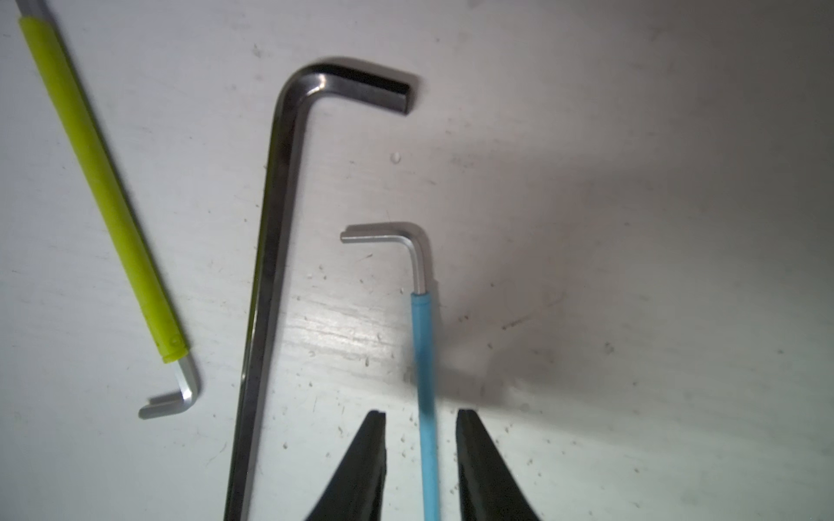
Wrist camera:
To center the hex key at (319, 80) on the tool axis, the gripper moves 0.03m left and 0.09m up.
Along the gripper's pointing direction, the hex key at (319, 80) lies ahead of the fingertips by 0.04m.
